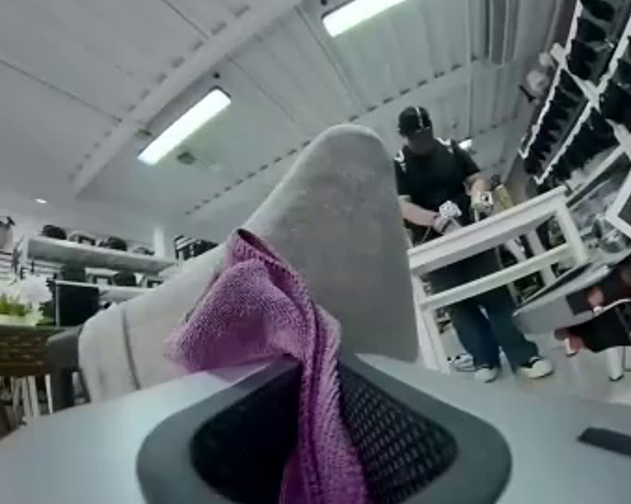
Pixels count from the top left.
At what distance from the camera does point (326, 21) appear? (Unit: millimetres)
Depth: 1787 mm.
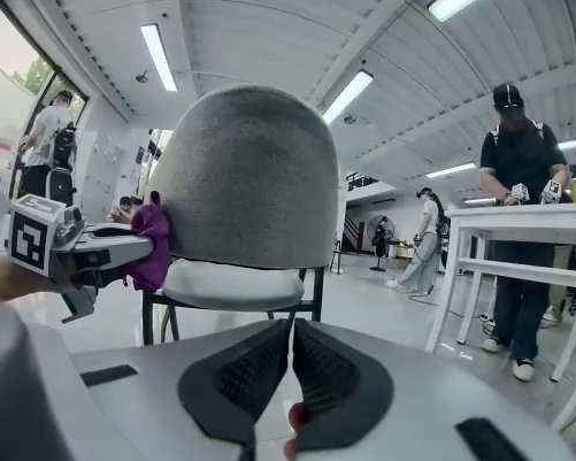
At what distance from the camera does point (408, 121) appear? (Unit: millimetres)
Depth: 2471 mm.
